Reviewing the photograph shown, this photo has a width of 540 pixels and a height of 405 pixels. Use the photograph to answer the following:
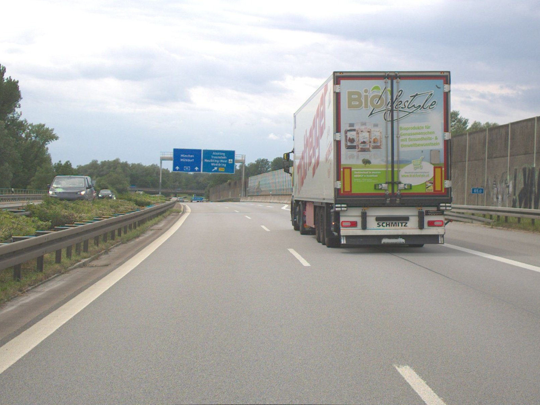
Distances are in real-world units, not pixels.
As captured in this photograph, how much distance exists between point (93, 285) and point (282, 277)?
330cm

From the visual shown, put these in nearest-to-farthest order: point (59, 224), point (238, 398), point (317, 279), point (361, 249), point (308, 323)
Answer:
point (238, 398)
point (308, 323)
point (317, 279)
point (59, 224)
point (361, 249)

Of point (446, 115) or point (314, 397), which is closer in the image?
point (314, 397)

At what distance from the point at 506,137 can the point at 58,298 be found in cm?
3822

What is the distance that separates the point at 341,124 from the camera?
26.0 m

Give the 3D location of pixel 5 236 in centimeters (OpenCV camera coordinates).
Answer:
(-354, 45, 1540)

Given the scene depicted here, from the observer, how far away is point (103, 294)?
16204 millimetres

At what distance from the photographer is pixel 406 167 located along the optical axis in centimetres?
2443

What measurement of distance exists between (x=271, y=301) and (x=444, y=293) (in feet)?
8.74

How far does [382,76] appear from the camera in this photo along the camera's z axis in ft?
80.0

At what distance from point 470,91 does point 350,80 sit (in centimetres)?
257

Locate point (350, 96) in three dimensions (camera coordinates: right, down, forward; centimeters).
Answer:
(169, -223, 2433)

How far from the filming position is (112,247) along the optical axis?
87.9 feet

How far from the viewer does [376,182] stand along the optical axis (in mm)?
24465

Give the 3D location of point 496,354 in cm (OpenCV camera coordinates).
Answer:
(201, 135, 1031)

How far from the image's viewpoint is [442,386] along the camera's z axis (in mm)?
8752

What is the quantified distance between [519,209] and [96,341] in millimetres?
31671

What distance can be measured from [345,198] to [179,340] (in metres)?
14.5

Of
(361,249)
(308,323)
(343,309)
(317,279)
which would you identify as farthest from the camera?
(361,249)

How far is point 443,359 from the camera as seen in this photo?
10.0 metres

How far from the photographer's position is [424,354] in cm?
1037

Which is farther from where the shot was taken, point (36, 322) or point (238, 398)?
point (36, 322)
